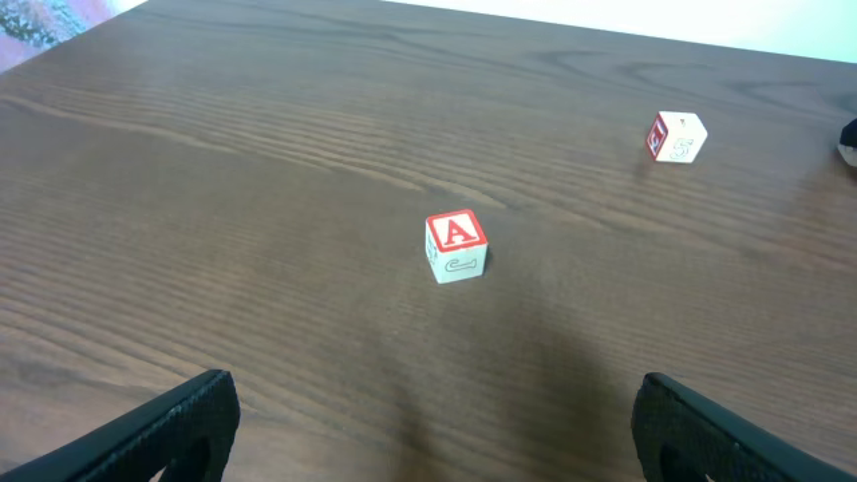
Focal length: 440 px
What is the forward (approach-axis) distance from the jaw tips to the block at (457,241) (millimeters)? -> 156 millimetres forward.
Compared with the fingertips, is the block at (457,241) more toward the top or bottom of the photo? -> The block at (457,241) is nearer the top of the photo than the fingertips.
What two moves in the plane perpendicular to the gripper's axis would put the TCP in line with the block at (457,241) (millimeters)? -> You'd move 15 millimetres right and 39 millimetres down.
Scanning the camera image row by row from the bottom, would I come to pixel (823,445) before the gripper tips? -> Yes.
